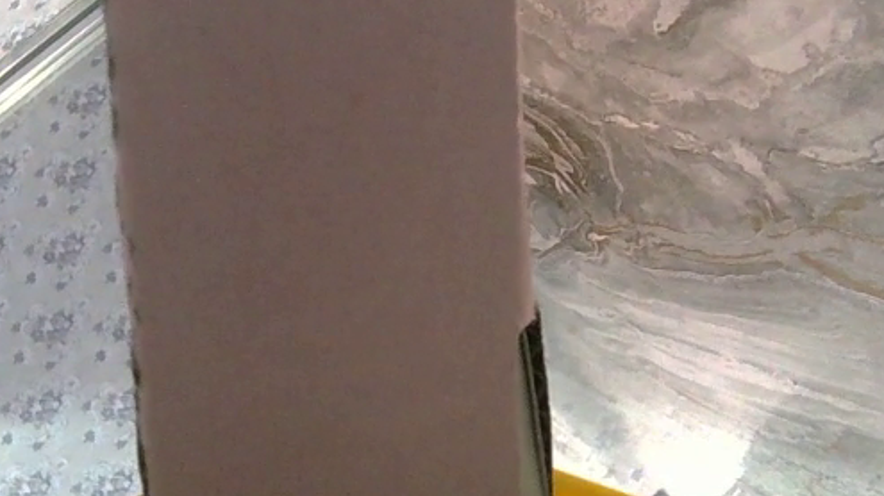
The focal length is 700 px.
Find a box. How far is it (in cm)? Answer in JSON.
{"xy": [315, 165], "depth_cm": 5.1}
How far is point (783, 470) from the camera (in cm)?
24.4
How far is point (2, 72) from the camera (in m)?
0.768
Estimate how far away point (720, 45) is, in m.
0.125
